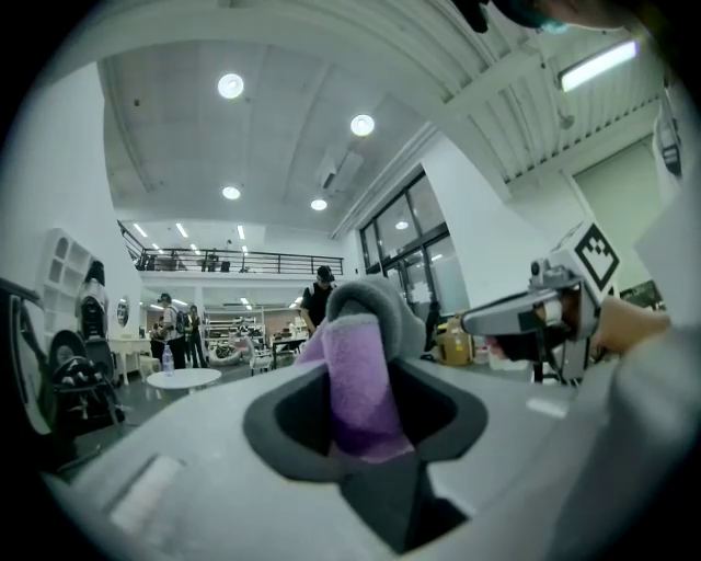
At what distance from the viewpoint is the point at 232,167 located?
12.137ft

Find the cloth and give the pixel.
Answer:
(359, 373)

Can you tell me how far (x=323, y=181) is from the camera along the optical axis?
4082 mm

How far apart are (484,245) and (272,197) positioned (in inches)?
253.81

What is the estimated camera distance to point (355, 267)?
6033 millimetres

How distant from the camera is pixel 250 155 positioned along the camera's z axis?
3581 mm

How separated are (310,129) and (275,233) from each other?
3.908 meters

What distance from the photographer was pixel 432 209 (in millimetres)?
3788

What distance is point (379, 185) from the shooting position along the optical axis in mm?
4443

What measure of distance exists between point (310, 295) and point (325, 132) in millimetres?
4311

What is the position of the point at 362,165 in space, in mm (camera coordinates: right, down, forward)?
(141, -3412, 4469)

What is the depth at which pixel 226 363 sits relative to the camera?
11.254 ft

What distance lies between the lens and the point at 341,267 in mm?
6742

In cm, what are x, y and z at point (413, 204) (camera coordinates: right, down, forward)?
(157.2, -206.8, 428.4)

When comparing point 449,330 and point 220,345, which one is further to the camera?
point 220,345

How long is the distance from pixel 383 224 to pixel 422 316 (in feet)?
10.489

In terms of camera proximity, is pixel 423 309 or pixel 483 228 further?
pixel 423 309

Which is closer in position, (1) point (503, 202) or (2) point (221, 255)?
(1) point (503, 202)
